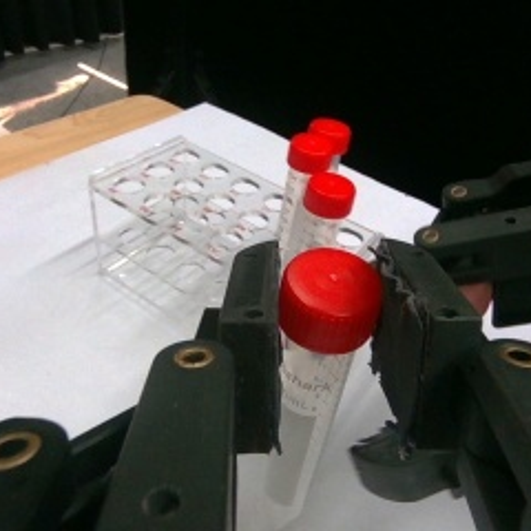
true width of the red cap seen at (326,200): 2.0cm.
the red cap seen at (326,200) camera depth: 19.3cm.
